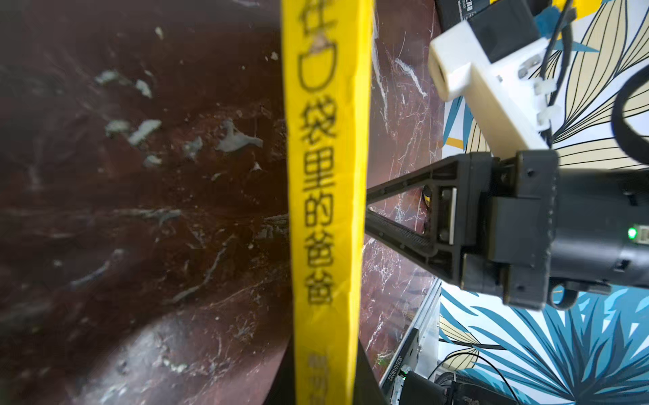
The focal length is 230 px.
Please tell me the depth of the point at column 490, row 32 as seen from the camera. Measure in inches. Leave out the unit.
4.9
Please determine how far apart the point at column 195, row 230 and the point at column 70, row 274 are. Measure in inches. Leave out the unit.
1.6
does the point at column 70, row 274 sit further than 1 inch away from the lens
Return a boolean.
true
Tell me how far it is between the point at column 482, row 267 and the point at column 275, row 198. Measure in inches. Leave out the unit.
4.6
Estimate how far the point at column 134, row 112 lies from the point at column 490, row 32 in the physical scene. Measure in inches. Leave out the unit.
6.9
